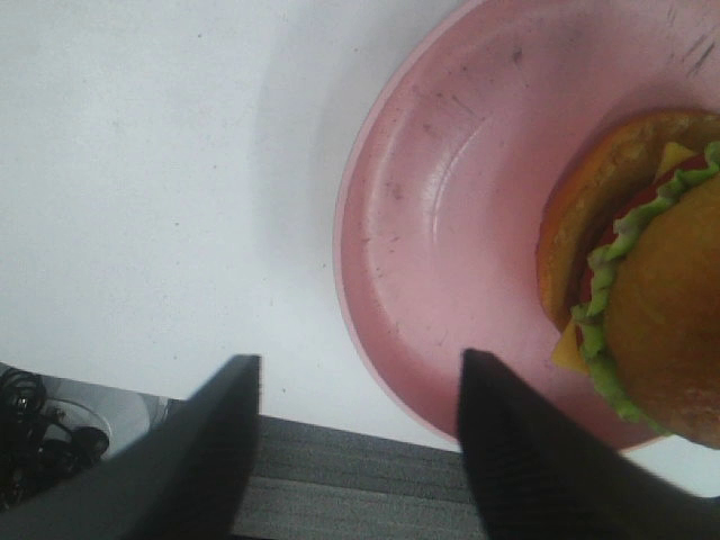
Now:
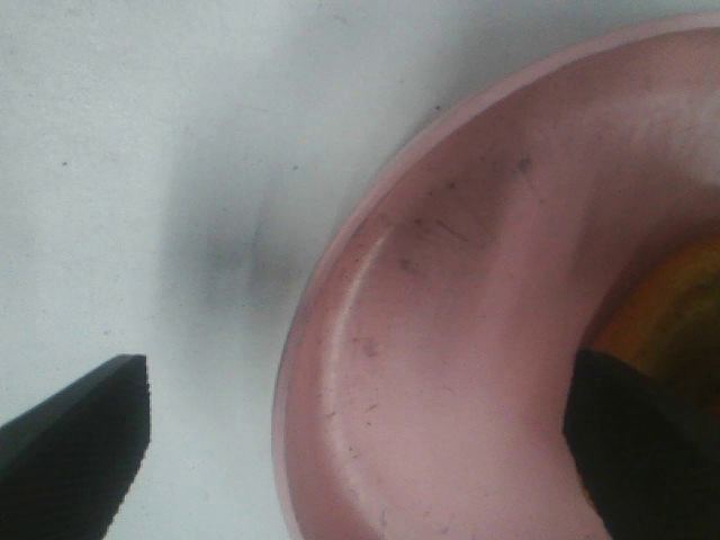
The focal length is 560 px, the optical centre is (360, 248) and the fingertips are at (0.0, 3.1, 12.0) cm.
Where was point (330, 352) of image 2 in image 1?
[370, 191]
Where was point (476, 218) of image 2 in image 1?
[480, 96]
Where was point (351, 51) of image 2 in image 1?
out of view
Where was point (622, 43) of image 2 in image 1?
out of view
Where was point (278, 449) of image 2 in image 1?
[337, 260]
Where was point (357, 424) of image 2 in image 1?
[384, 250]
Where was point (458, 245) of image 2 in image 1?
[466, 116]
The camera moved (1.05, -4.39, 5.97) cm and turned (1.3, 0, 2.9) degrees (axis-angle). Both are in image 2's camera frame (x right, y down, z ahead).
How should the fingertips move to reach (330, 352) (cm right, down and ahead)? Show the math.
Same point in image 1: (370, 191)
Lens distortion: small
Corrected for the turn = (370, 191) rotated by (-1.3, 0, -2.9) degrees = (367, 203)
Shift in y = 203 − 352 = -149 px
Pixels from centre = 203 − 248 = -45 px
Depth = (focal length × move down − pixels from centre × move ahead) / shift = (560 × (-4.39) − (-45) × 5.97) / (-149) = (-2458.4 − (-268.65)) / (-149) = -2189.75 / (-149) = 14.7 cm
Right of the camera = (x − centre x) × depth / focal length = (330 − 360) × 14.7 / 560 = -0.8 cm
Down from the camera = (y − centre y) × depth / focal length = (352 − 248) × 14.7 / 560 = 2.7 cm
Offset = (right, down, depth) − fingertips = (-0.8, 2.7, 14.7) − (0.0, 3.1, 12.0) = (-0.8, -0.4, 2.7) cm
Between the fingers? no
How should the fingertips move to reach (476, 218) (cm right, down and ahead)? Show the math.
Same point in image 1: (480, 96)
Lens distortion: small
Corrected for the turn = (480, 96) rotated by (-1.3, 0, -2.9) degrees = (472, 104)
Shift in y = 104 − 218 = -114 px
Pixels from centre = 104 − 248 = -144 px
Depth = (focal length × move down − pixels from centre × move ahead) / shift = (560 × (-4.39) − (-144) × 5.97) / (-114) = (-2458.4 − (-859.68)) / (-114) = -1598.72 / (-114) = 14.0 cm
Right of the camera = (x − centre x) × depth / focal length = (476 − 360) × 14.0 / 560 = 2.9 cm
Down from the camera = (y − centre y) × depth / focal length = (218 − 248) × 14.0 / 560 = -0.8 cm
Offset = (right, down, depth) − fingertips = (2.9, -0.8, 14.0) − (0.0, 3.1, 12.0) = (2.9, -3.9, 2.0) cm
Between the fingers? no
